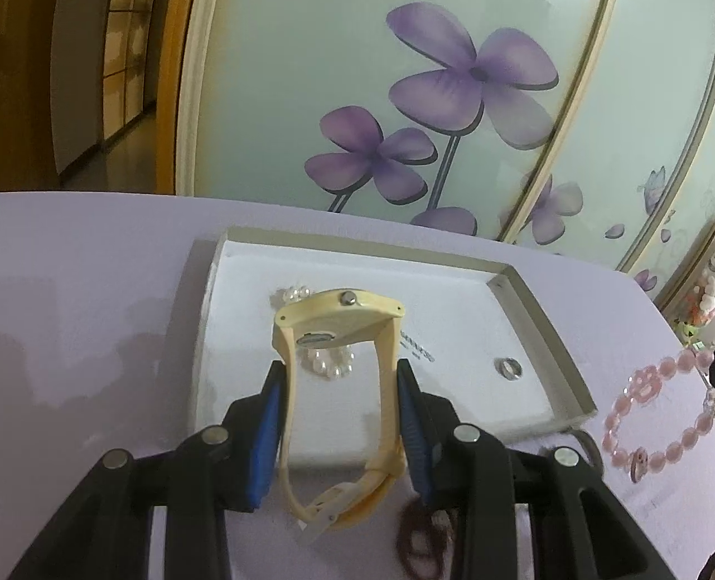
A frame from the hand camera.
<question>Would you say the spot at pixel x=454, y=367 sits under 0.13m away from the camera?
A) No
B) Yes</question>
<answer>A</answer>
<question>From the camera's point of view, is the shallow white tray located at x=538, y=313 more than 0.38m away?
A) Yes
B) No</question>
<answer>B</answer>
<question>What's the depth of the spot at pixel x=431, y=477 in this frame?
A) 0.070m
B) 0.101m</question>
<answer>A</answer>
<question>distance camera the spot at pixel x=201, y=474
A) 0.062m
B) 0.611m
C) 0.133m
D) 0.285m</question>
<answer>A</answer>
